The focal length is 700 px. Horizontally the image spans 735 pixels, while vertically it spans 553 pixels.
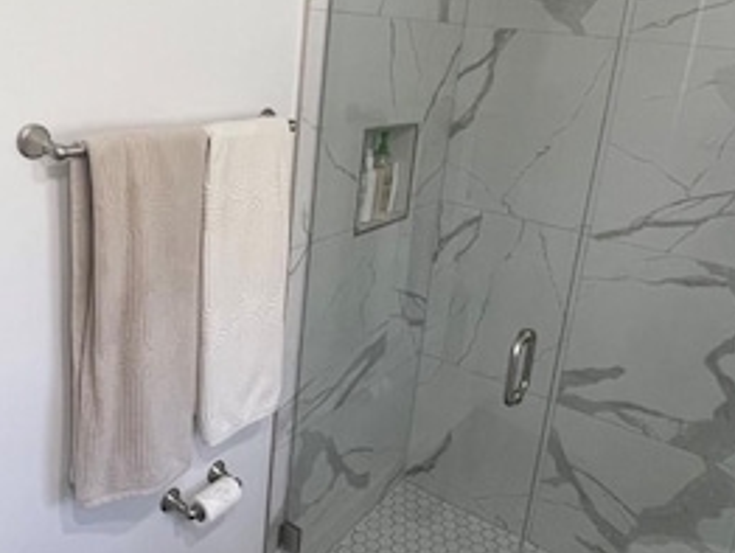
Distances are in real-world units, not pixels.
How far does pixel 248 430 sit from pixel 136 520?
1.19 ft

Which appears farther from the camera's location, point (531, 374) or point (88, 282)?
point (531, 374)

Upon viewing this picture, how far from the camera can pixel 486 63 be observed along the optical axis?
2237 millimetres

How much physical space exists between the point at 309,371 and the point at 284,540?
0.53m

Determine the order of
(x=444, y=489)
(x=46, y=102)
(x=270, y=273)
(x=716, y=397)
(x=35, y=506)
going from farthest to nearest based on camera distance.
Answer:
(x=444, y=489) → (x=716, y=397) → (x=270, y=273) → (x=35, y=506) → (x=46, y=102)

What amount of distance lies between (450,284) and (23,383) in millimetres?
1559

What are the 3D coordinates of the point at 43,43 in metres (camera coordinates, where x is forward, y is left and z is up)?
(1.07, 0.52, 0.38)

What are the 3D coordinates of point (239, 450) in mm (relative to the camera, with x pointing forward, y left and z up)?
(1840, 340, -443)

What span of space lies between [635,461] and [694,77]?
118 cm

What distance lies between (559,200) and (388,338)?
0.72 meters

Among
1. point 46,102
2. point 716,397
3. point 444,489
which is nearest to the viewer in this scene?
point 46,102

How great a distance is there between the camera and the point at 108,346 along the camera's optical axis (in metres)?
1.27

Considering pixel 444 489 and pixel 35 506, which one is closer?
pixel 35 506

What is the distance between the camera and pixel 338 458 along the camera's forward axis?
2.32 meters

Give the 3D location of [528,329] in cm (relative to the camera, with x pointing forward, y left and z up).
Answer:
(223, -49, -15)

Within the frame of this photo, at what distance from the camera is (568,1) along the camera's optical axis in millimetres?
2072

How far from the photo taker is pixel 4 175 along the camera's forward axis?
1.09 metres

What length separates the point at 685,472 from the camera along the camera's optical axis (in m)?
2.22

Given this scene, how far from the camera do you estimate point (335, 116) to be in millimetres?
1791

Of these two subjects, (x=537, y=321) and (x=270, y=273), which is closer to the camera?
(x=270, y=273)

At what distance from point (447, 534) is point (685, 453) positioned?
0.83 m

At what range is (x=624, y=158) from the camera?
2.12 metres

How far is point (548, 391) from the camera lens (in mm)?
2315
